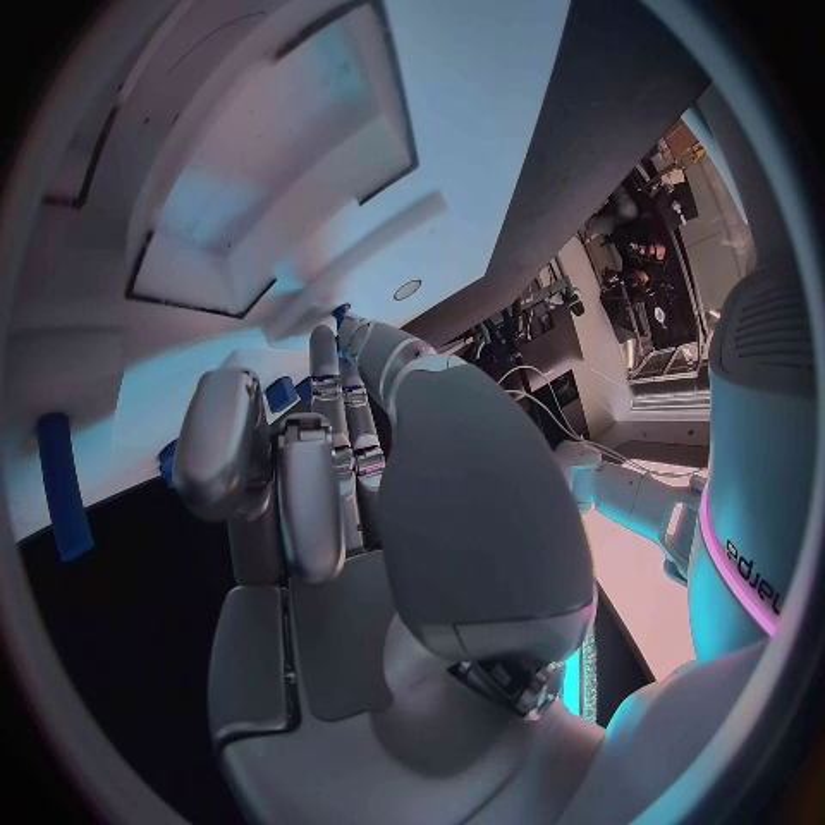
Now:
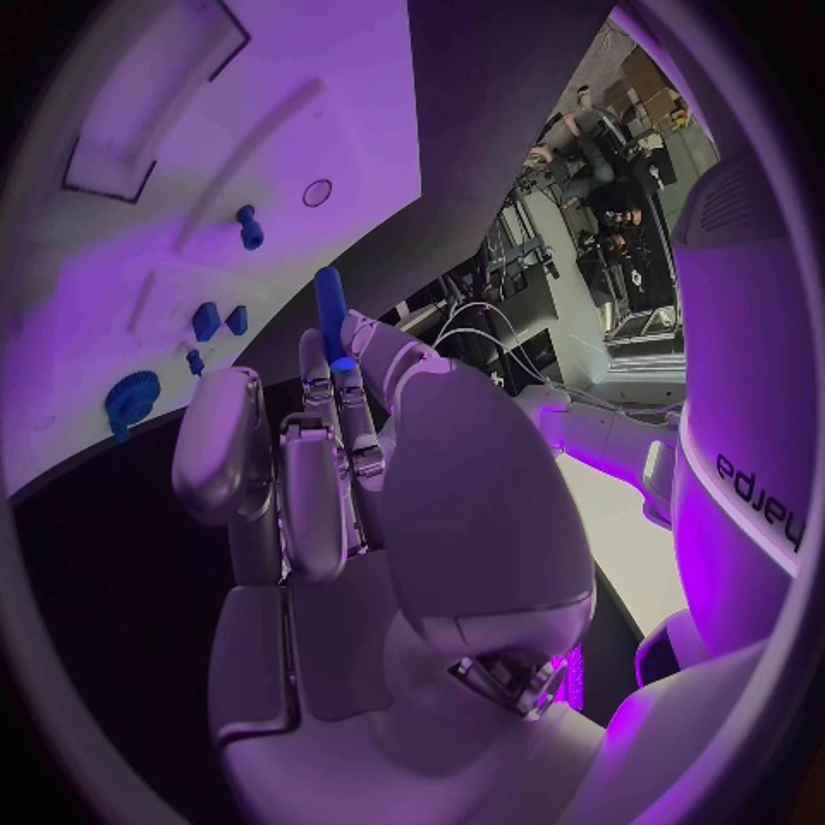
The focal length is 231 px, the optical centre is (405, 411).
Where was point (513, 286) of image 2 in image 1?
[540, 326]
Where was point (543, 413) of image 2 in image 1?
[577, 473]
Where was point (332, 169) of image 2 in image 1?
[425, 269]
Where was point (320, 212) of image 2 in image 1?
[405, 303]
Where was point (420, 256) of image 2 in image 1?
[466, 315]
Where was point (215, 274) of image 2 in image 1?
[296, 353]
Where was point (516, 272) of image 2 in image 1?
[543, 312]
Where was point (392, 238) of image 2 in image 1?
[449, 306]
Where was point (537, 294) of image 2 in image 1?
[562, 334]
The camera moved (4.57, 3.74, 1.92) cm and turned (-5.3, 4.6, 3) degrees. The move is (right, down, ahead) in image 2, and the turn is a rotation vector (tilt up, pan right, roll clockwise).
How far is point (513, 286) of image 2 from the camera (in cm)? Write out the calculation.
In image 1: (540, 326)
Lens distortion: too large to triangulate
Estimated depth ≈ 127.8 cm
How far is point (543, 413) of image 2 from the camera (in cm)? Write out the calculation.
In image 1: (577, 473)
Lens distortion: too large to triangulate
Estimated depth ≈ 38.9 cm
